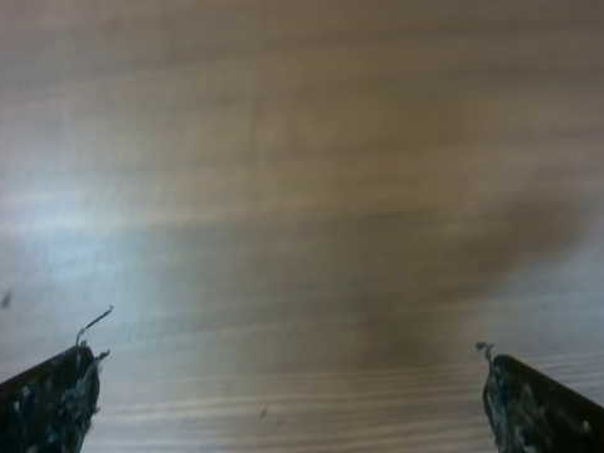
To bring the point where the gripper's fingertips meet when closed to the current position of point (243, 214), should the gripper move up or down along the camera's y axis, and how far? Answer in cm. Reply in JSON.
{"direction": "up", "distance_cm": 4.4}

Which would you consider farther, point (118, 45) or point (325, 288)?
point (118, 45)

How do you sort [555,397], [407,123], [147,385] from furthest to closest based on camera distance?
[407,123] > [147,385] > [555,397]

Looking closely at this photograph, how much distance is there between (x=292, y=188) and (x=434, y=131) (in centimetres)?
13.2

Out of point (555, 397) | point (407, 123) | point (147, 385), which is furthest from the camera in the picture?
point (407, 123)

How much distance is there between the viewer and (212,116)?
1.142ft

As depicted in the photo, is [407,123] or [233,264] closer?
[233,264]

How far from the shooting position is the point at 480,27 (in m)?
0.368

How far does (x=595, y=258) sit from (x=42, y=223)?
0.458 m

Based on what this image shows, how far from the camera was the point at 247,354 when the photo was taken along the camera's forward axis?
0.319m

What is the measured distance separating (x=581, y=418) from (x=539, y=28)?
0.406m

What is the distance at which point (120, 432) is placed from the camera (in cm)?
30.8

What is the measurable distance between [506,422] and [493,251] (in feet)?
0.901

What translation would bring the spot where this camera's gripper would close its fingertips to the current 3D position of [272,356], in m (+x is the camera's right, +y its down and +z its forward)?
(-0.021, 0.068, 0.224)

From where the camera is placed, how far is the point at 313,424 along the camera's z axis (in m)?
0.312

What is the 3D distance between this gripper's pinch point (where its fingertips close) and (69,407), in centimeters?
4.8

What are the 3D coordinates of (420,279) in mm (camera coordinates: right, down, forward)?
(96, 43, 331)

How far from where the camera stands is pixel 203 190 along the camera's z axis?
338 millimetres

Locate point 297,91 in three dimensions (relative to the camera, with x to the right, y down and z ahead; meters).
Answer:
(-0.004, -0.117, 0.353)

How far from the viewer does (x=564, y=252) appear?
0.338 meters

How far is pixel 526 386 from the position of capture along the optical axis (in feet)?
0.264

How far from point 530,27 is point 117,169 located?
38.6cm

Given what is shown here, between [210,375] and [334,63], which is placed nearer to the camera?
[210,375]

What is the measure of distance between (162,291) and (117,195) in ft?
0.290

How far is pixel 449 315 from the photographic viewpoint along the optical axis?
0.328m

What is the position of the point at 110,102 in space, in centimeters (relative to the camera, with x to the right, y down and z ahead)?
(-16.5, -10.7, 34.7)

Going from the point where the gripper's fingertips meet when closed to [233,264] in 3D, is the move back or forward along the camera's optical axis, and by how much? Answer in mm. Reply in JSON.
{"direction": "forward", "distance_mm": 234}
